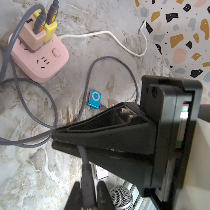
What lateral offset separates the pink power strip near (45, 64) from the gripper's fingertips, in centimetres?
8.4 left
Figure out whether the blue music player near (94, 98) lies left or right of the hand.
right
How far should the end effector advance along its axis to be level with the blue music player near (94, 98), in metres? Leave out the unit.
0.256
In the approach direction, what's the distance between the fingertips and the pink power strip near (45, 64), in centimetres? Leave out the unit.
22.8
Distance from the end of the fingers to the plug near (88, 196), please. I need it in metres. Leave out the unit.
0.013
